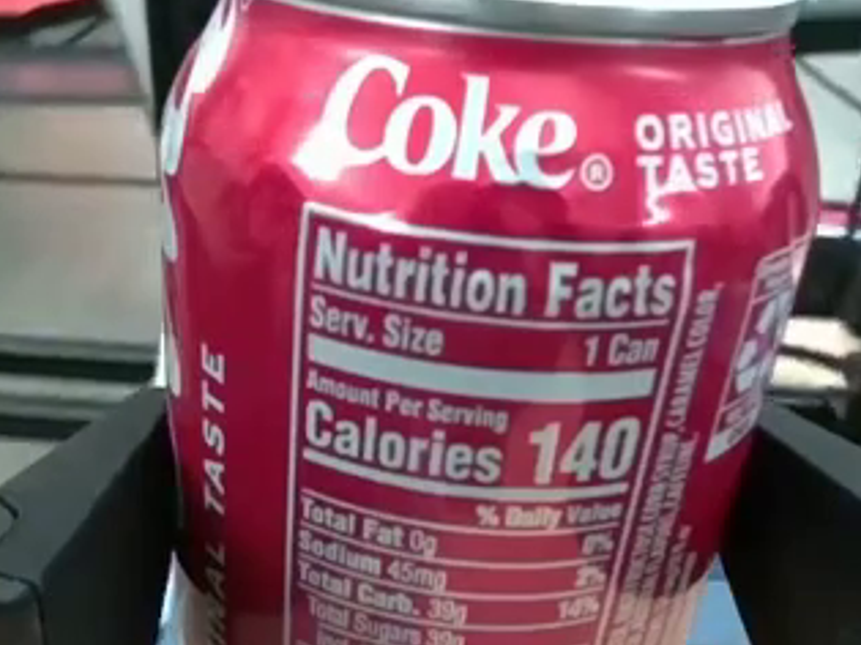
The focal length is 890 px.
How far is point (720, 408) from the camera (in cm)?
7.9
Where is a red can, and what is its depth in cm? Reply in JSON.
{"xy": [496, 170], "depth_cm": 6.7}
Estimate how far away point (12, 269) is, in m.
2.26
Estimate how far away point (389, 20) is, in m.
0.07
